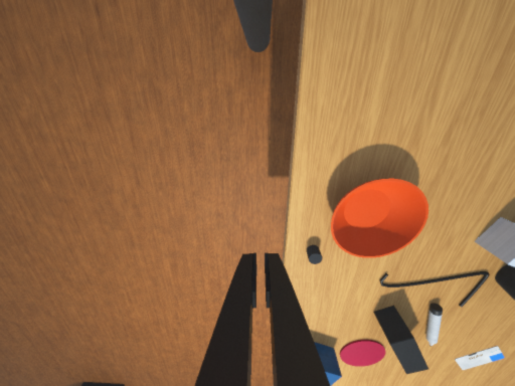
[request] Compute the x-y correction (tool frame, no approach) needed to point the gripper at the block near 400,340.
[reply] right by 9.3 in, then down by 10.2 in
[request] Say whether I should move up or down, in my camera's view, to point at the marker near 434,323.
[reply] down
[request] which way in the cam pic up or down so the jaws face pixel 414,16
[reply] up
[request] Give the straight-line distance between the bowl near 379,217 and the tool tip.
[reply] 9.5 in
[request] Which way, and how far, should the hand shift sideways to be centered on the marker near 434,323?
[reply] right by 12.9 in
